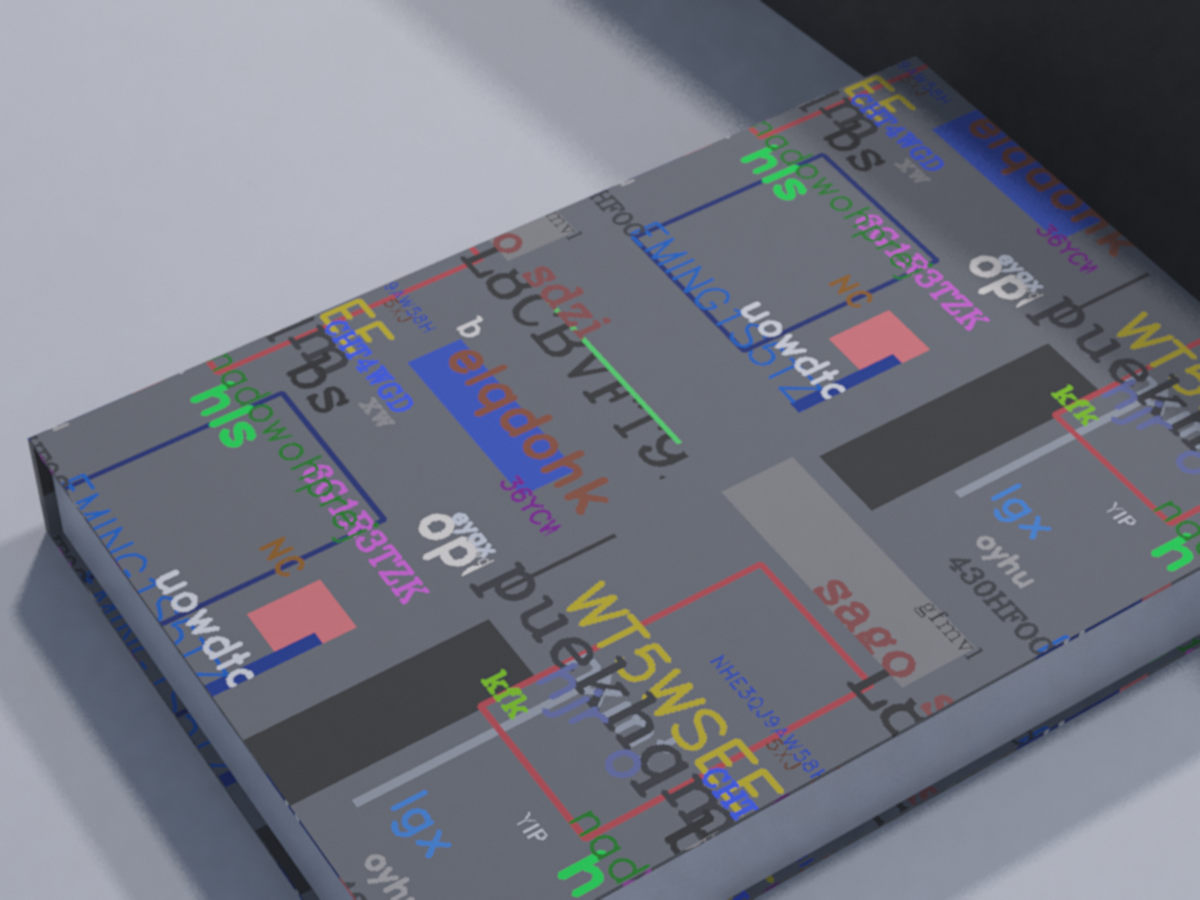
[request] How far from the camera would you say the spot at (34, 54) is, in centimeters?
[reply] 51.4 centimeters
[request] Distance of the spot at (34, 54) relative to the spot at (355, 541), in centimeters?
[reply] 15.8 centimeters
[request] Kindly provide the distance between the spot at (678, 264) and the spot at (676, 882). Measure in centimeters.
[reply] 11.4 centimeters
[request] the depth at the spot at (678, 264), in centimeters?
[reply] 44.5 centimeters
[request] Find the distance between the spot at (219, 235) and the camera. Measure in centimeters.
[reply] 48.1 centimeters
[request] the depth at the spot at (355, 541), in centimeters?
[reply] 40.3 centimeters
